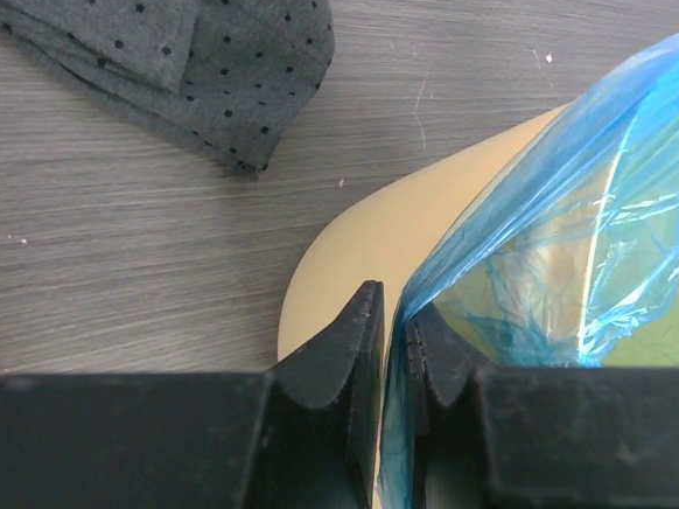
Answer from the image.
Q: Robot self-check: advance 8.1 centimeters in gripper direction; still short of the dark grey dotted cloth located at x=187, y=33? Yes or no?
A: yes
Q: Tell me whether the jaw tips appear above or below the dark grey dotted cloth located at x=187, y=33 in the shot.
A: below
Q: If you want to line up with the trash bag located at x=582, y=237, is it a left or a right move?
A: right
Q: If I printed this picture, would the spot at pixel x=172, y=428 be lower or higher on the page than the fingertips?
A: lower
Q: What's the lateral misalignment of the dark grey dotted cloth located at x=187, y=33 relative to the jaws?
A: left 10.6 centimeters
